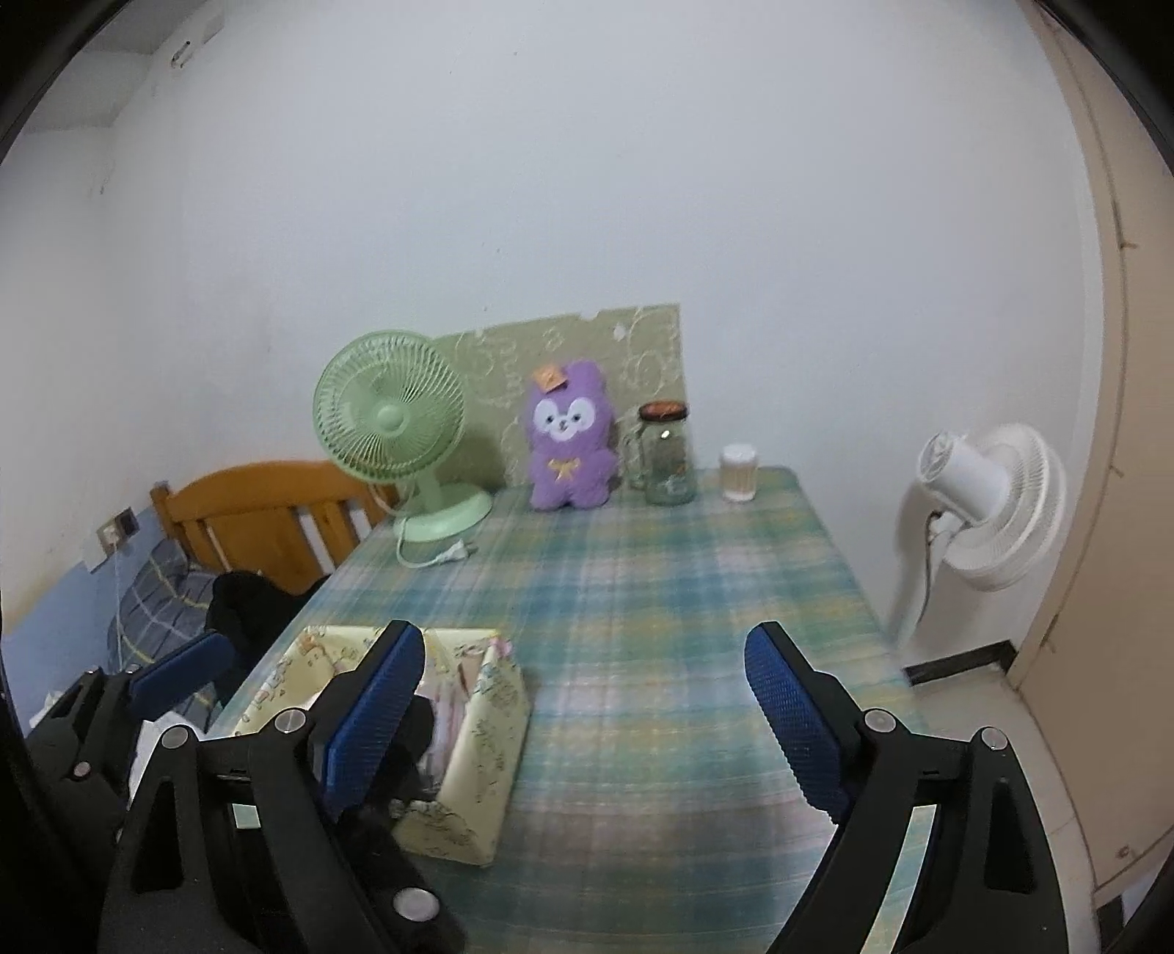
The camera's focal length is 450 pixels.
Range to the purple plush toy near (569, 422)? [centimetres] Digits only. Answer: 65.7
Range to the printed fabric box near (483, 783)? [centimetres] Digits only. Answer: 23.9
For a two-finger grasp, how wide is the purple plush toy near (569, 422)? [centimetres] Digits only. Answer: 12.1
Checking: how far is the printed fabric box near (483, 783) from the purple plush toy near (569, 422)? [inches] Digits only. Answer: 20.2
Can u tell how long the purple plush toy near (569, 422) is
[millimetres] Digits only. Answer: 217
